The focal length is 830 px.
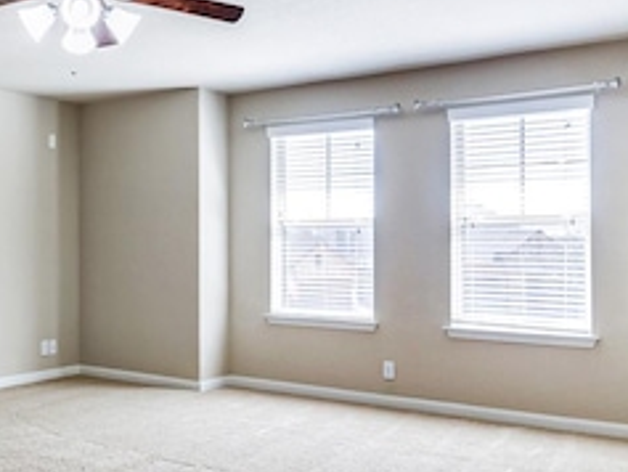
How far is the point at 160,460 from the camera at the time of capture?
4.54 meters

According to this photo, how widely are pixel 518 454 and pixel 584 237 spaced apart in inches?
60.9

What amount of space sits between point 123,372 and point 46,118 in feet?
7.69

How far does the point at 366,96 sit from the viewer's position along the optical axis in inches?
255

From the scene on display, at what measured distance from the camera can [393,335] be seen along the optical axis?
632cm

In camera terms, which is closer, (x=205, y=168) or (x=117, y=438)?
(x=117, y=438)

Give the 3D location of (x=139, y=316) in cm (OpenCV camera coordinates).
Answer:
(-152, 70, 699)

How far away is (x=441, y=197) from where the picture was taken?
20.2ft

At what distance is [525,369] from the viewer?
588 centimetres

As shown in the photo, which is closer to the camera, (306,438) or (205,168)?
(306,438)

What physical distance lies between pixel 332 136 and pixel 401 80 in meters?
0.68

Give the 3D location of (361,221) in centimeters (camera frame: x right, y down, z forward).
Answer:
(33, -11, 650)

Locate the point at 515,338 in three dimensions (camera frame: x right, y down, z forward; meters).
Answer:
(1.31, 0.69, 5.90)

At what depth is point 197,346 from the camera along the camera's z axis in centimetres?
671

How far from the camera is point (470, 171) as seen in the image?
6.09 m

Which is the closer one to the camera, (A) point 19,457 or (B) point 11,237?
(A) point 19,457

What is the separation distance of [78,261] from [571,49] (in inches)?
170

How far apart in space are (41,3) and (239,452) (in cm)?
273

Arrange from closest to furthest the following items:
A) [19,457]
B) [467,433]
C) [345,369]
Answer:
1. [19,457]
2. [467,433]
3. [345,369]

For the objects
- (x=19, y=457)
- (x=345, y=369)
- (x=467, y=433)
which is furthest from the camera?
(x=345, y=369)

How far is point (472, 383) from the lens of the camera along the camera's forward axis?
19.8ft

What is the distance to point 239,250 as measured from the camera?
702 centimetres

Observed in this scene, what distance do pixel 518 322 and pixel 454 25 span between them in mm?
2084
